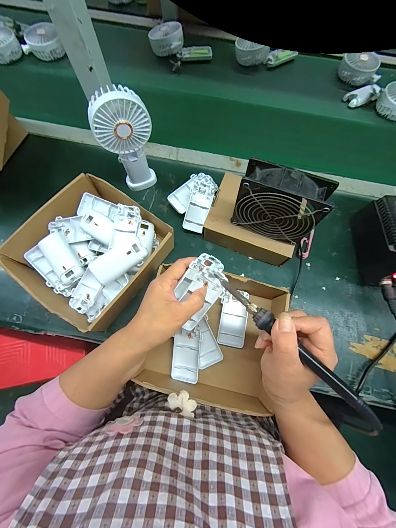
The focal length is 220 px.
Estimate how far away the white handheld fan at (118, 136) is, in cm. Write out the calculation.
Opposite edges: (101, 87), (151, 187)
Physical size ≈ 19.6 cm
Size in the image = √((151 - 101)² + (187 - 87)²) = 112 px
Depth = focal length · physical size / size in the image = 220 · 19.6 / 112 = 38.5 cm
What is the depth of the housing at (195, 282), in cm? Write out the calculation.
Opposite edges: (223, 265), (182, 327)
Physical size ≈ 10.4 cm
Size in the image = √((223 - 182)² + (327 - 265)²) = 74 px
Depth = focal length · physical size / size in the image = 220 · 10.4 / 74 = 30.9 cm
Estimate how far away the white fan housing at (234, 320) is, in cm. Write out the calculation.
Opposite edges: (231, 294), (224, 346)
Physical size ≈ 9.1 cm
Size in the image = √((231 - 224)² + (346 - 294)²) = 52 px
Depth = focal length · physical size / size in the image = 220 · 9.1 / 52 = 38.5 cm
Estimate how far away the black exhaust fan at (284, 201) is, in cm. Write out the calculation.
Opposite edges: (239, 186), (330, 211)
Physical size ≈ 14.4 cm
Size in the image = √((330 - 239)² + (211 - 186)²) = 94 px
Depth = focal length · physical size / size in the image = 220 · 14.4 / 94 = 33.7 cm
